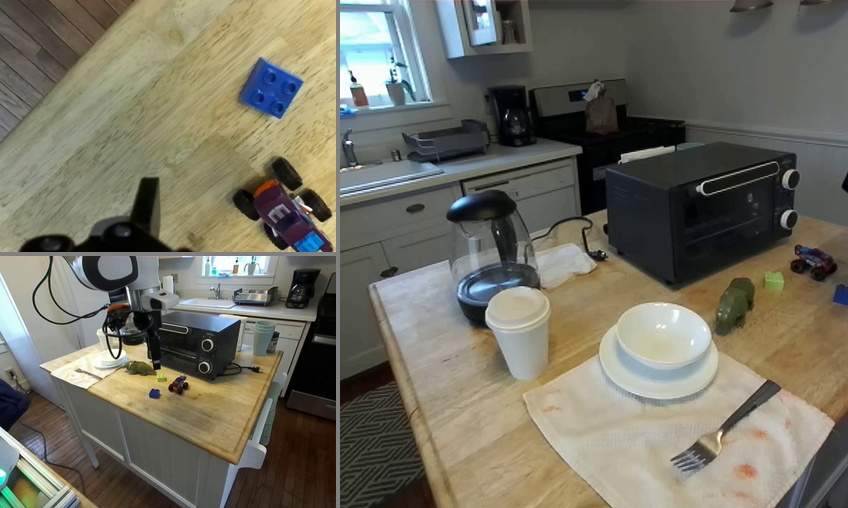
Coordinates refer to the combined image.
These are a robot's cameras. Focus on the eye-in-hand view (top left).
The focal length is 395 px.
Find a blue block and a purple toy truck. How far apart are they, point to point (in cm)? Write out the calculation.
Blue block: pixel (271, 88), depth: about 28.0 cm
Purple toy truck: pixel (291, 221), depth: about 29.5 cm
Difference in the image plane: about 9.9 cm
Depth difference = 29.5 - 28.0 = 1.5 cm
Distance = sqrt(difference in the image plane^2 + depth difference^2) = sqrt(9.9^2 + 1.5^2) = 10.0 cm
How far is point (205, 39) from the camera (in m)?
0.283
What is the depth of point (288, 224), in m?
0.295
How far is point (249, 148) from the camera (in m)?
0.318
